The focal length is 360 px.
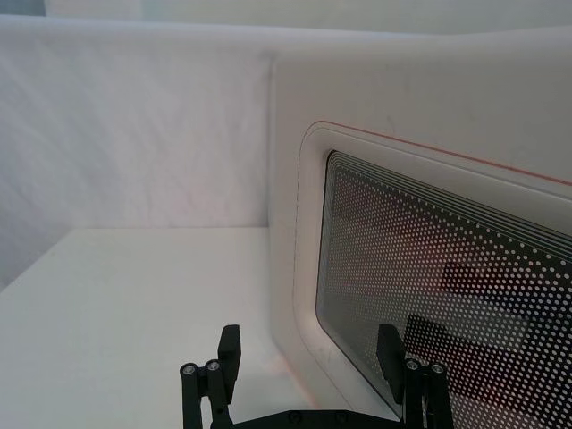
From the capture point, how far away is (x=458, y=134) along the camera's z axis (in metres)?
0.12

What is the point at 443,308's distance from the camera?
15.5cm

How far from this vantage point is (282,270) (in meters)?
0.29

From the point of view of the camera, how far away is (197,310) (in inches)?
15.53

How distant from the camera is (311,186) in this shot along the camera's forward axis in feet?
0.77

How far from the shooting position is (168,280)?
43.9 cm

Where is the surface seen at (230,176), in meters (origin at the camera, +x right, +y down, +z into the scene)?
(-0.091, -0.059, 0.547)

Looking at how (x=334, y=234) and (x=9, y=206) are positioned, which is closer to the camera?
(x=334, y=234)

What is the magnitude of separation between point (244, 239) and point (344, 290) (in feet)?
1.08

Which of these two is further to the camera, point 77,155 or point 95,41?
point 77,155

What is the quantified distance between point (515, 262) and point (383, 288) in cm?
7.7

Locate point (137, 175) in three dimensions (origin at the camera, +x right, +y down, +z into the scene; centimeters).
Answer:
(-22.8, -5.9, 53.0)

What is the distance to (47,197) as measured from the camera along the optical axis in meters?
0.53

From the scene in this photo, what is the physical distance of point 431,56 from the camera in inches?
5.11

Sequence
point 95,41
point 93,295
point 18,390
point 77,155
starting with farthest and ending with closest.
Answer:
point 77,155
point 95,41
point 93,295
point 18,390

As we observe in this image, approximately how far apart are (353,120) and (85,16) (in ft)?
1.84

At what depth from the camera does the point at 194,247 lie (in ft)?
1.68

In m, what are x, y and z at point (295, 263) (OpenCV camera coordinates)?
(0.005, 0.036, 0.265)

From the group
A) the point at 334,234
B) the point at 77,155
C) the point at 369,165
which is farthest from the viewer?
the point at 77,155

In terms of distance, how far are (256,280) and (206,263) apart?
0.253 ft

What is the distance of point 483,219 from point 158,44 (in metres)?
0.47

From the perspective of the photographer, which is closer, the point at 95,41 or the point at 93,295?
the point at 93,295

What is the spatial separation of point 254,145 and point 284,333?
0.31 meters
